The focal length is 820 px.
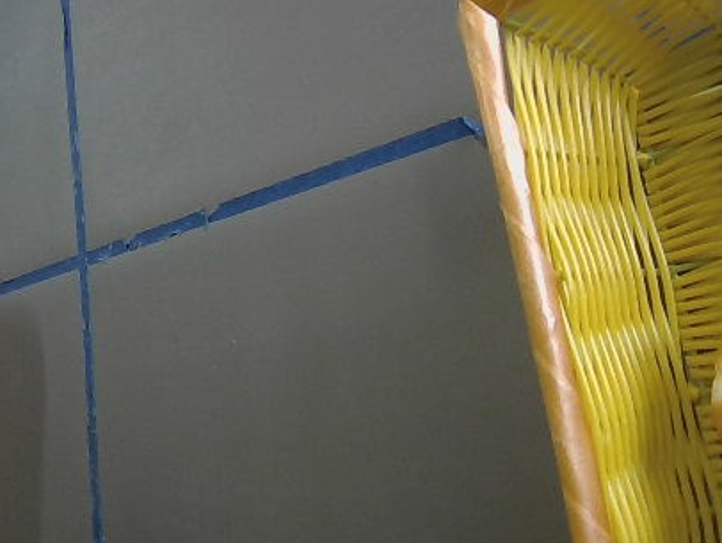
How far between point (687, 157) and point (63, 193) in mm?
430

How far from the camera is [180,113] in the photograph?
1.681ft

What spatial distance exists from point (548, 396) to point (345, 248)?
0.549 feet

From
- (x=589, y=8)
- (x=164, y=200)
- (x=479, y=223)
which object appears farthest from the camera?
(x=164, y=200)

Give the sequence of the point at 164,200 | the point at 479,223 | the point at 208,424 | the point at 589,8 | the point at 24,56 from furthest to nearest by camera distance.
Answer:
the point at 24,56, the point at 164,200, the point at 208,424, the point at 479,223, the point at 589,8

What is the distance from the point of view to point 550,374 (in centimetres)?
28.6

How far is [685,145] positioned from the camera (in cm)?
32.6

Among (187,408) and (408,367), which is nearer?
(408,367)

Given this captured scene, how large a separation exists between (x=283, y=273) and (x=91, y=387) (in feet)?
0.620

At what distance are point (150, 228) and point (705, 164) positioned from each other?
33.6 centimetres

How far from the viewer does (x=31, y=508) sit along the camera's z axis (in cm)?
58.6

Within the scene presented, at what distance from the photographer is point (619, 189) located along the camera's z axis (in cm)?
32.9

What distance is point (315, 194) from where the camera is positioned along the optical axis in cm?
44.3

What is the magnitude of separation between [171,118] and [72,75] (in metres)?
0.125

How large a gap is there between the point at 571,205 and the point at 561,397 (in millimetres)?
72

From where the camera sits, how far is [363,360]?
41.8cm

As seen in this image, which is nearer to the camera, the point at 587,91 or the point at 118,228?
the point at 587,91

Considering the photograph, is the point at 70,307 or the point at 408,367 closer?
the point at 408,367

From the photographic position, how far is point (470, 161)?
1.269 ft

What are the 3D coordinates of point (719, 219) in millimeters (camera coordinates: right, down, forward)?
(135, -20, 318)

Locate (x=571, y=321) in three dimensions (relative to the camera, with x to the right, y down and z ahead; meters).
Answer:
(0.073, 0.017, 0.294)

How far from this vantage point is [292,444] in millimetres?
444

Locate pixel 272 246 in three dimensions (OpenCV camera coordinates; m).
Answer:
(-0.049, -0.014, 0.458)
